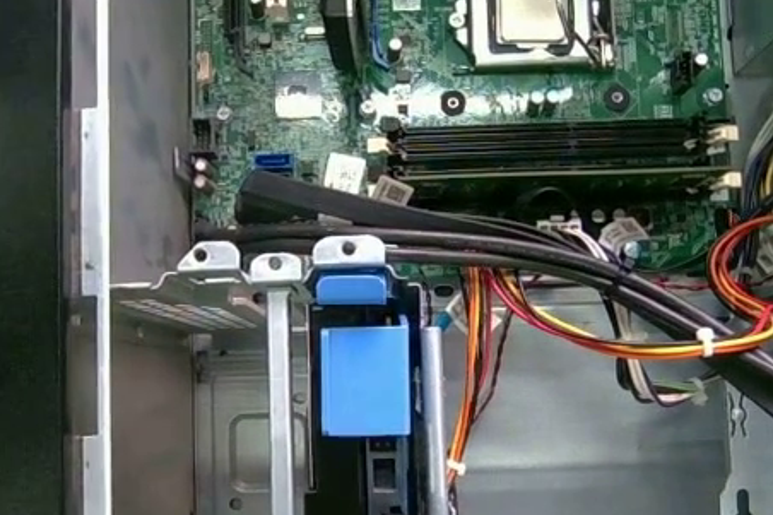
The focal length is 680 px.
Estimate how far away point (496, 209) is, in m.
0.294
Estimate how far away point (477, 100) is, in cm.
30.8
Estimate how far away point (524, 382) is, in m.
0.317
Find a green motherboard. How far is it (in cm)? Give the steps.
Pixel: (272, 96)
Edge pixels: (192, 74), (722, 61)
Span in the image = √((722 − 192)² + (74 − 61)²) = 530 px
True span ≈ 24.5 cm
Distance = focal length × true span / span in the image = 680 × 24.5 / 530 = 31.4 cm
